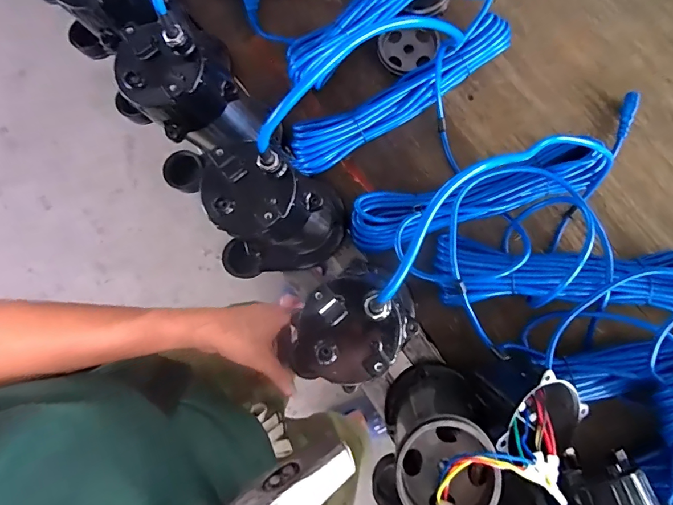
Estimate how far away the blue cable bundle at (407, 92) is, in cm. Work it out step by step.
Edges: (291, 158), (511, 32)
True span ≈ 34.9 cm
Span in pixels = √((511 − 291)² + (158 − 32)²) = 254 px
Focal length ≈ 420 px
Distance = focal length × true span ÷ span in pixels = 420 × 34.9 ÷ 254 = 57.7 cm
